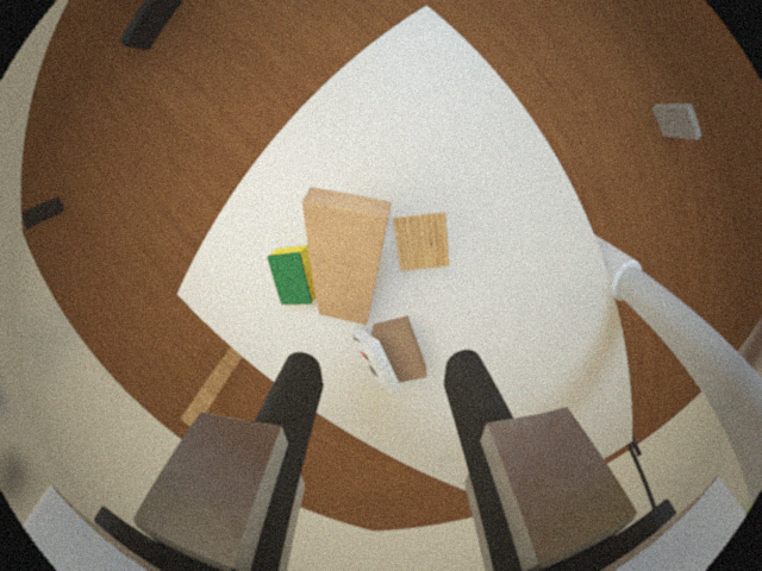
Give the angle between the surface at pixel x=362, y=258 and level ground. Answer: about 30°
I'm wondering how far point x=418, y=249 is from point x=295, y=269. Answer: about 19.6 cm
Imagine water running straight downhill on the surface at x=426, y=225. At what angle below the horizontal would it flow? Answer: about 0°
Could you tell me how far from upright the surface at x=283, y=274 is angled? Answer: about 90°
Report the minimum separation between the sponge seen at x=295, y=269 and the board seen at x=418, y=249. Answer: about 14.7 cm
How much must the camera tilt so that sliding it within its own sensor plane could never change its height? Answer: about 28°
